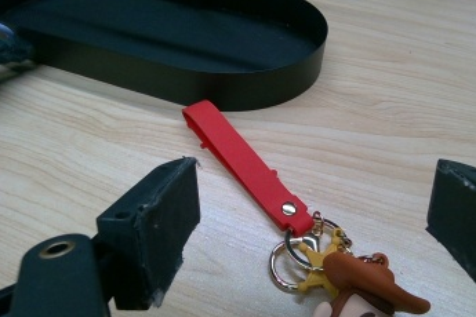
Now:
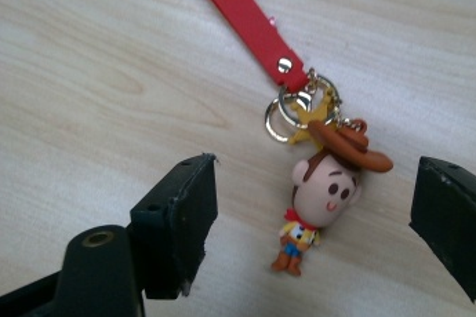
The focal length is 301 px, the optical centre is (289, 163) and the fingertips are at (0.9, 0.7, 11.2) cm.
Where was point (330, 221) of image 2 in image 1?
out of view
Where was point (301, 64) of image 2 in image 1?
[305, 208]
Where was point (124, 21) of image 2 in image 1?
[129, 172]
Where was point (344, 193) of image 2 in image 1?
out of view
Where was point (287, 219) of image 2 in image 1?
out of view
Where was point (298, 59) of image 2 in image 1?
[302, 204]
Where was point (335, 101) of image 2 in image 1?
[345, 241]
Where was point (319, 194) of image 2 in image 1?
out of view
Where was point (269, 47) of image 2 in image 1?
[272, 194]
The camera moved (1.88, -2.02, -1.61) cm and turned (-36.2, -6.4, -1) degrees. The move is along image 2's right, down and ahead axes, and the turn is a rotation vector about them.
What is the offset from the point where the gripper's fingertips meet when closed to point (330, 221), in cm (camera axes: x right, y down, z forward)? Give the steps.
In image 1: out of view, so can't triangulate
Depth by eye ~ 13.2 cm
Right of the camera = (x - centre x) * depth / focal length = (330 - 289) * 13.2 / 301 = 1.8 cm
Down from the camera = (y - centre y) * depth / focal length = (221 - 163) * 13.2 / 301 = 2.5 cm
Offset = (right, down, depth) - fingertips = (1.8, 2.5, 13.2) - (0.9, 0.7, 11.2) = (0.9, 1.8, 2.0) cm
Is that point where the fingertips would close? no
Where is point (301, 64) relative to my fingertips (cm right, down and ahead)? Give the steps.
In image 1: (305, 208)
Lens distortion: small
Corrected for the turn = (305, 208) rotated by (36.2, 6.4, 1) degrees = (345, 5)
Shift in y = 5 - 64 = -59 px
Pixels from centre = 5 - 163 = -158 px
Depth = (focal length * move down - pixels from centre * move ahead) / shift = (301 * (-2.02) - (-158) * (-1.61)) / (-59) = (-608.02 - 254.38) / (-59) = -862.4 / (-59) = 14.6 cm
Right of the camera = (x - centre x) * depth / focal length = (301 - 289) * 14.6 / 301 = 0.6 cm
Down from the camera = (y - centre y) * depth / focal length = (64 - 163) * 14.6 / 301 = -4.8 cm
Offset = (right, down, depth) - fingertips = (0.6, -4.8, 14.6) - (0.9, 0.7, 11.2) = (-0.3, -5.5, 3.4) cm
Is that point where the fingertips would close? no
